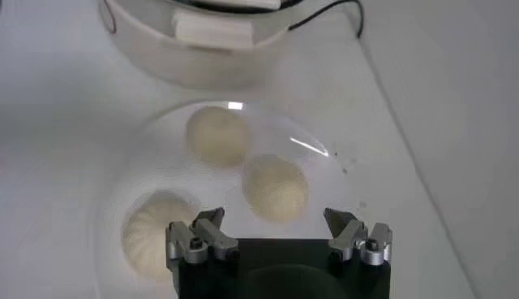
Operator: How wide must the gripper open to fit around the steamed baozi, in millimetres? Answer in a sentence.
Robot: Width-wise, the steamed baozi comes in at 91 millimetres.
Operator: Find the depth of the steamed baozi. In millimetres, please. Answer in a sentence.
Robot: The distance from the camera to the steamed baozi is 358 millimetres.
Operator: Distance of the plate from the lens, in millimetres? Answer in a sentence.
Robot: From where the picture was taken, the plate is about 335 millimetres away.
